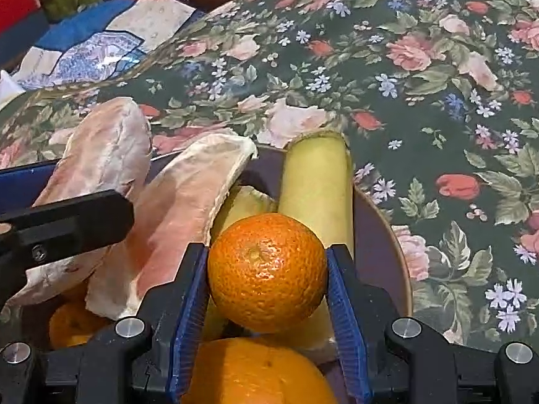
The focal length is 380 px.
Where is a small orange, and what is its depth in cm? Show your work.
Position in the image: (266, 265)
Opposite edges: (258, 215), (277, 331)
Span in pixels = √((277 - 258)² + (331 - 215)²) = 118 px
Actual span ≈ 3.4 cm
Depth = focal length · actual span / span in pixels = 380 · 3.4 / 118 = 10.9 cm
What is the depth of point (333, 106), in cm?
28.5
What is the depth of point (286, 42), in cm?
36.2
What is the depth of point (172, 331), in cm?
7.7
